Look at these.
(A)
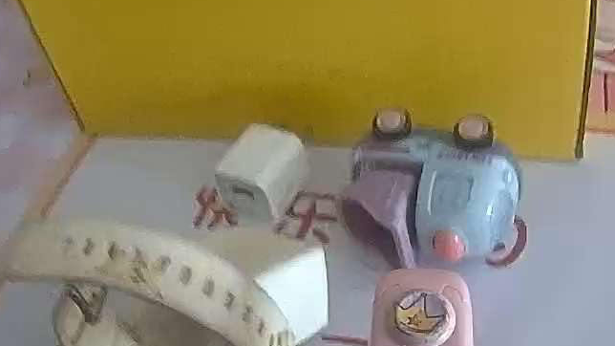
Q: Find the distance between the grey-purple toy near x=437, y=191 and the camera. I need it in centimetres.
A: Somewhere near 23.7 cm.
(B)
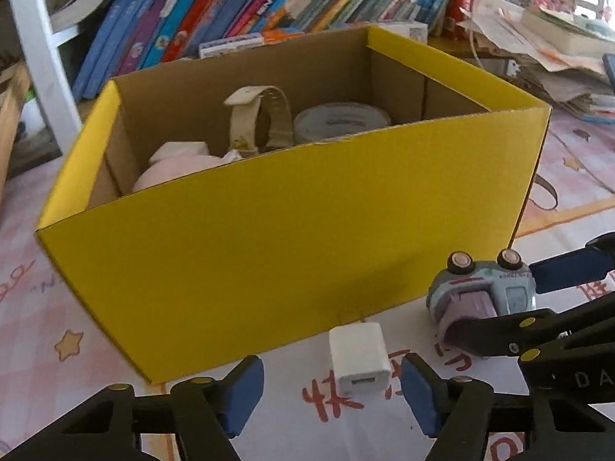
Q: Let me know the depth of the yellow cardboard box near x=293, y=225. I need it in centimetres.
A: About 15.1 cm from the camera.
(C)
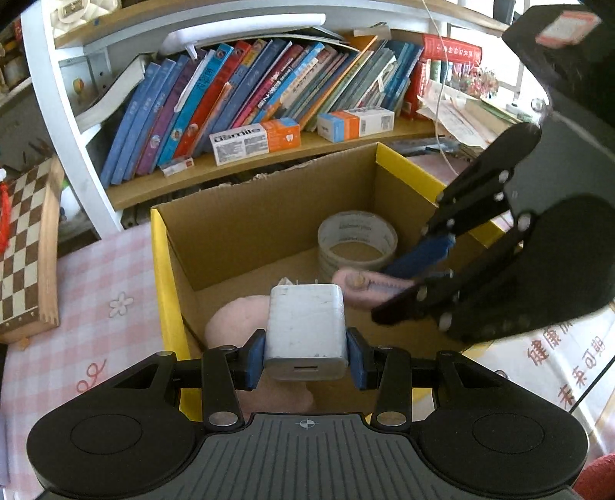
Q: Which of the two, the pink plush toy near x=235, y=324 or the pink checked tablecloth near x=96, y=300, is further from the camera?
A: The farther one is the pink checked tablecloth.
